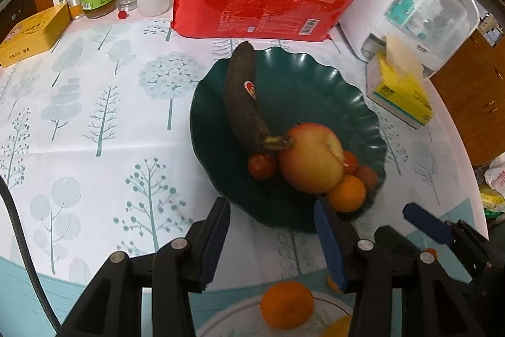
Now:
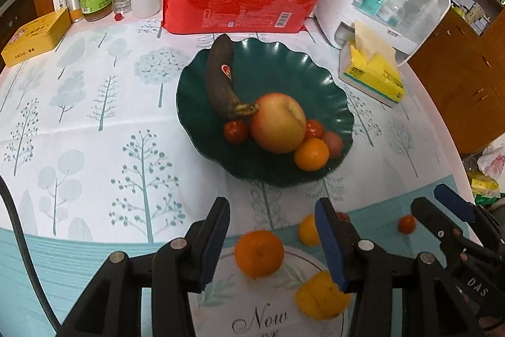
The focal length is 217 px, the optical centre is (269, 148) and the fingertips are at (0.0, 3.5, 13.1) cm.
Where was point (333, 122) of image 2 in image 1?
[364, 150]
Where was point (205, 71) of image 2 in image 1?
[224, 88]
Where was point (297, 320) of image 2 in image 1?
out of view
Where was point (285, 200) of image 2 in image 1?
[315, 244]
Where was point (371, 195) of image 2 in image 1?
[398, 230]
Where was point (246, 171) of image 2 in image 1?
[275, 217]
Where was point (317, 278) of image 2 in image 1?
[342, 321]
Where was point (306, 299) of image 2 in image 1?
out of view
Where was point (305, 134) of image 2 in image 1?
[342, 173]
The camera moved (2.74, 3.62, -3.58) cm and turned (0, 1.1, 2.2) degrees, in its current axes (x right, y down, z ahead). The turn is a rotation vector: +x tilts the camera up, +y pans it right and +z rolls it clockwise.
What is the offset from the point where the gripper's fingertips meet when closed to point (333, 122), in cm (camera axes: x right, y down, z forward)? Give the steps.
Match in image 1: (364, 150)
Lens distortion: too large to triangulate
Depth ≈ 30.3 cm
Right of the camera ≈ 9.3 cm
Down from the camera ≈ -3.8 cm
From the fingertips = (right, down, depth) - fingertips = (9.3, -3.8, 30.3) - (0.0, 3.5, 13.1) = (9.3, -7.3, 17.2) cm
Would the fingertips close on that exact spot? no
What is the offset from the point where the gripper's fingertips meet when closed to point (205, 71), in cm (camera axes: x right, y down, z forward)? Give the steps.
Match in image 1: (224, 88)
Lens distortion: too large to triangulate
Depth ≈ 26.0 cm
Right of the camera ≈ -8.3 cm
Down from the camera ≈ -10.0 cm
From the fingertips = (right, down, depth) - fingertips = (-8.3, -10.0, 26.0) - (0.0, 3.5, 13.1) = (-8.3, -13.5, 12.9) cm
Would the fingertips close on that exact spot? no
